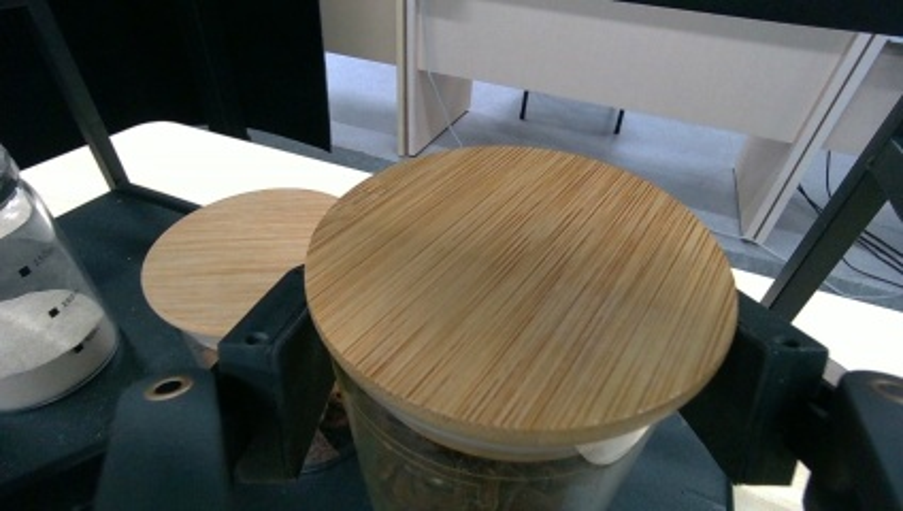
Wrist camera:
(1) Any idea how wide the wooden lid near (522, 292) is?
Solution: 54 mm.
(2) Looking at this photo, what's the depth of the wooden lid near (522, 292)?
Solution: 59 mm.
